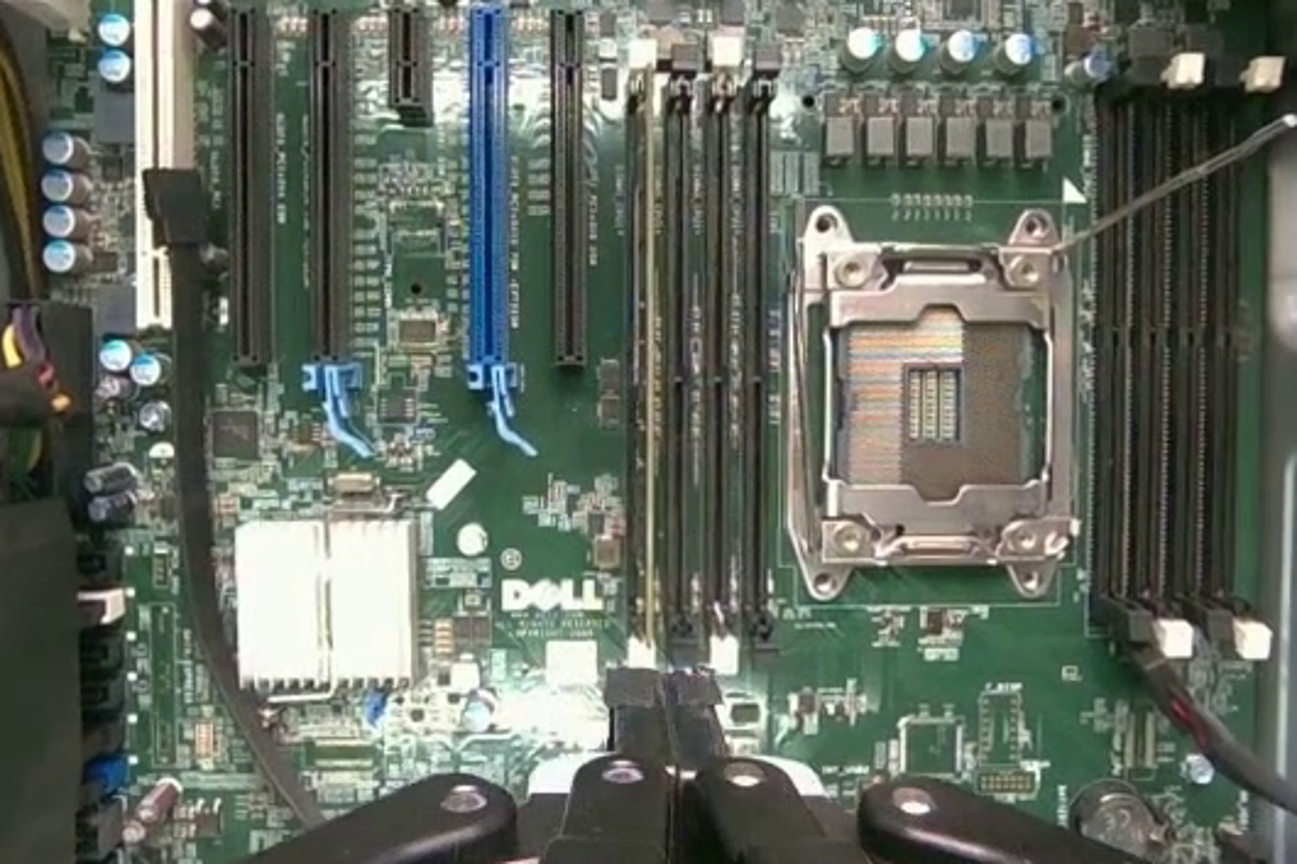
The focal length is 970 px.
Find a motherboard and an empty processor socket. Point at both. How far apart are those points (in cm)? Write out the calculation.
Motherboard: pixel (412, 228), depth ≈ 25.2 cm
Empty processor socket: pixel (933, 385), depth ≈ 25.4 cm
Offset across the image ≈ 14.3 cm
Depth offset = 25.4 - 25.2 = 0.2 cm
Distance = sqrt(offset across the image^2 + depth offset^2) = sqrt(14.3^2 + 0.2^2) = 14.3 cm
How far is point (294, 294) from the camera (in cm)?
25.2
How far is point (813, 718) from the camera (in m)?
0.257
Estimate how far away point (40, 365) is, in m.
0.206
